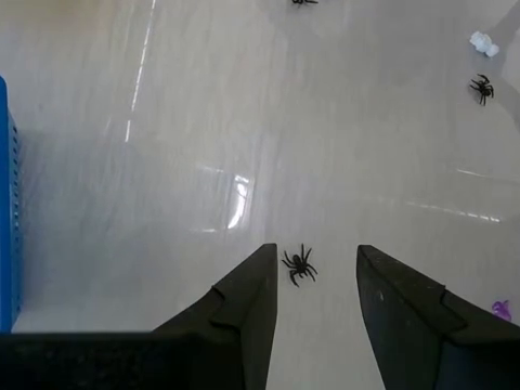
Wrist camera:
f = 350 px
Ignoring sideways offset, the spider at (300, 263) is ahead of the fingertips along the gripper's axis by 161 millimeters.
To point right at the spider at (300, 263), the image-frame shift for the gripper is down.
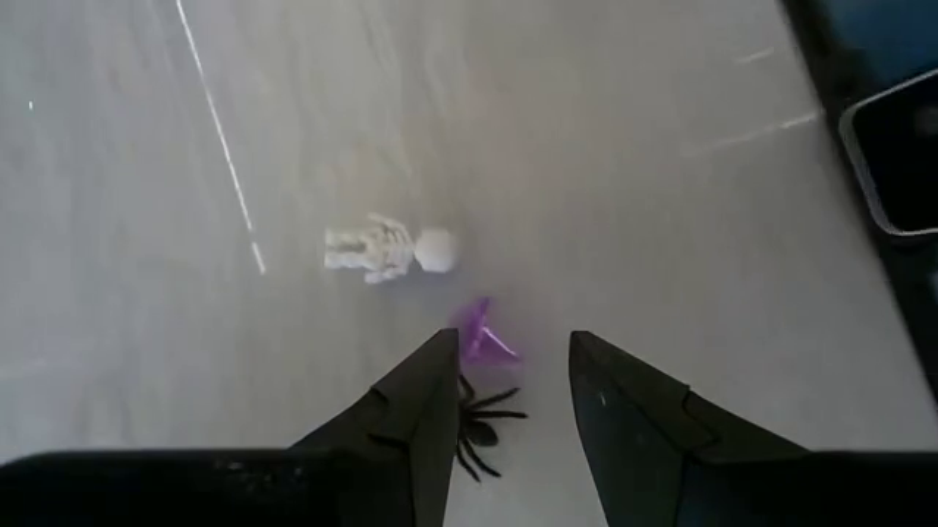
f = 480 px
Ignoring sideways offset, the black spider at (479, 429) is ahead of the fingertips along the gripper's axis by 9 millimeters.
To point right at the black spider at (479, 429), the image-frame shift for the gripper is down.
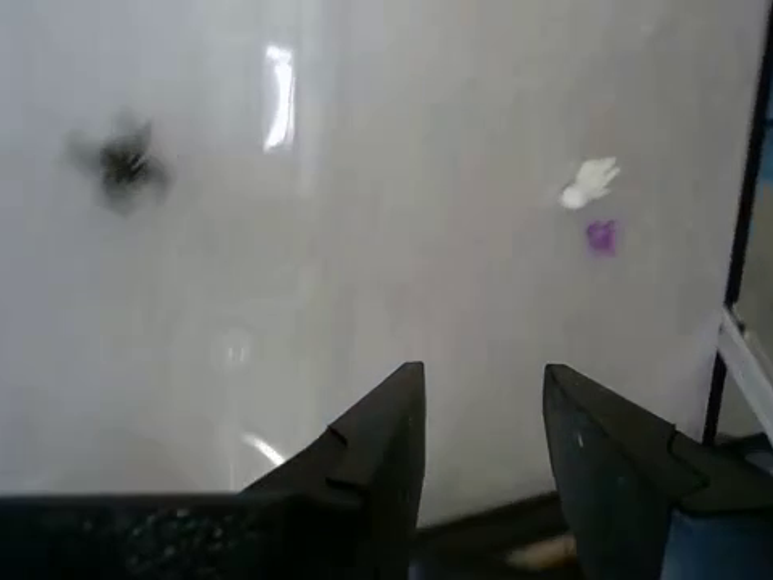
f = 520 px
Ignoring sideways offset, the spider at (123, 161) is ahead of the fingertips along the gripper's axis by 100 millimeters.
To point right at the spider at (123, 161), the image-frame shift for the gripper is up.
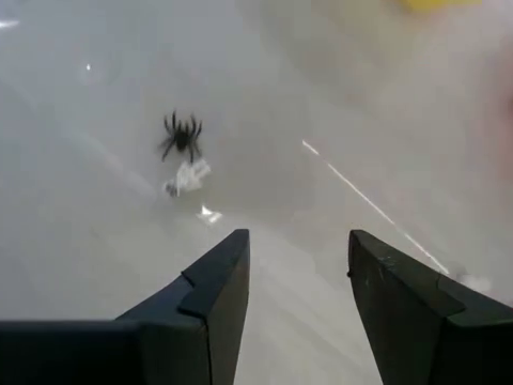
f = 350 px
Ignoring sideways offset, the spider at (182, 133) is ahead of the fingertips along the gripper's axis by 137 millimeters.
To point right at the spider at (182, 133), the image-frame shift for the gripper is up.
